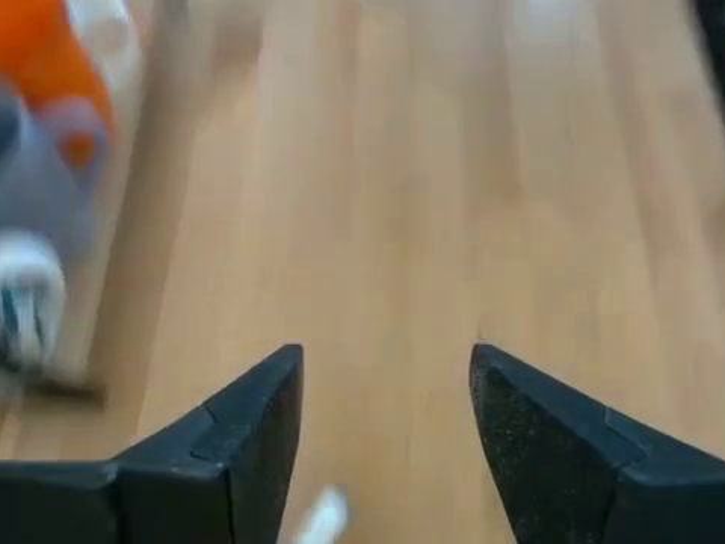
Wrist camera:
Input: Using depth, how far is the spot at (396, 244) from the spot at (680, 43)?
Output: Somewhere around 14.6 inches.
Input: Distance of the spot at (396, 244) from the lens?
Output: The depth is 15.6 inches.
Input: Along the viewing direction, how far away is the spot at (376, 256)?
Output: That's 15.4 inches.
Input: Let me know the depth of the spot at (680, 43).
Output: Close to 19.7 inches.
Input: Tell me the distance from the viewpoint to the spot at (136, 426).
Output: That's 13.0 inches.
Input: Quick one: depth of the spot at (209, 250)?
Output: 15.2 inches from the camera.
Input: Estimate depth: the spot at (252, 26).
Output: The depth is 19.2 inches.
Input: What distance separates the spot at (330, 177) from the spot at (376, 256)?
Output: About 3.3 inches, straight-line.
